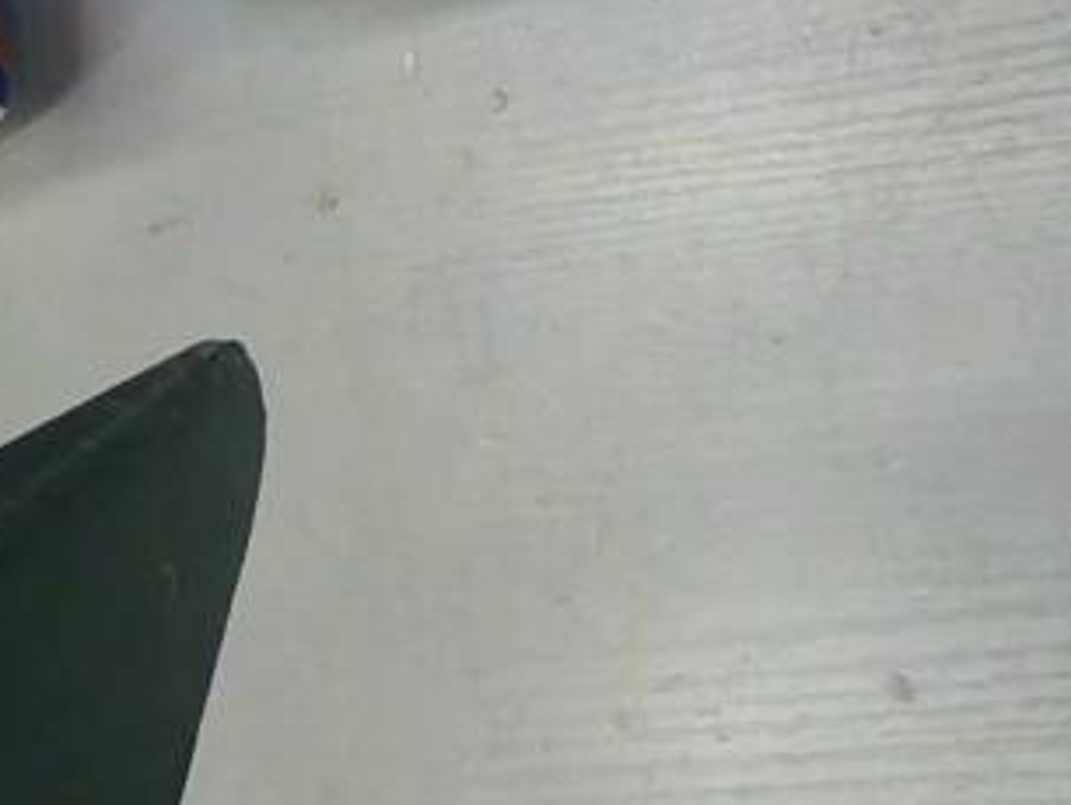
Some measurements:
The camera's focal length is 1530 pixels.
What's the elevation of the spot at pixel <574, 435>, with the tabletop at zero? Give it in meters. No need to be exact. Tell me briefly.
Its height is 0.00 m.

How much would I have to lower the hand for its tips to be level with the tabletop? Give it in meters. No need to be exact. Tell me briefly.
I'd estimate 0.12 m.

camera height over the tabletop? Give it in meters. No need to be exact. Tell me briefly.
It's 0.26 m up.

